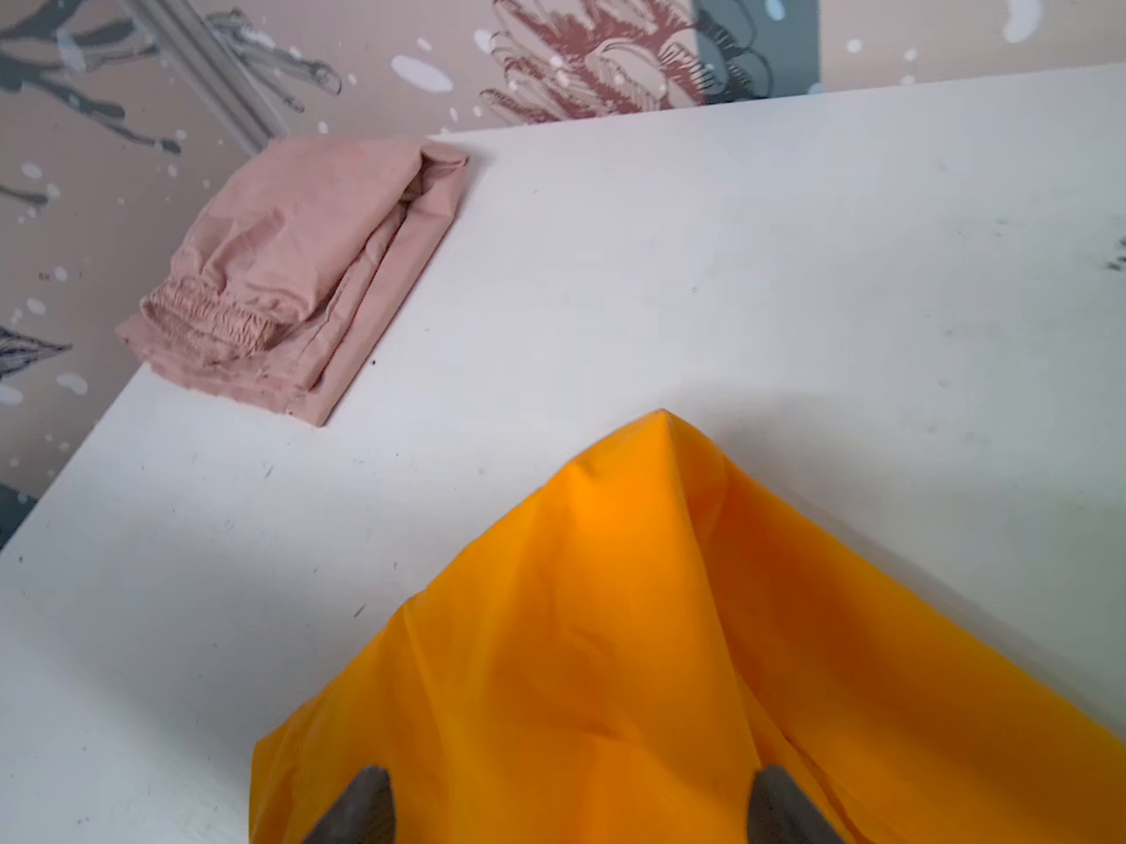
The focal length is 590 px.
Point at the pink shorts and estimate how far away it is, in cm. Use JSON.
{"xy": [299, 263], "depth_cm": 48.2}
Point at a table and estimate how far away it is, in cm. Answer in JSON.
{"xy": [825, 263], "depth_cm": 33.9}
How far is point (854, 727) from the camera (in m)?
0.22
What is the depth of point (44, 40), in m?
0.56
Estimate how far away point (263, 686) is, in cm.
35.0
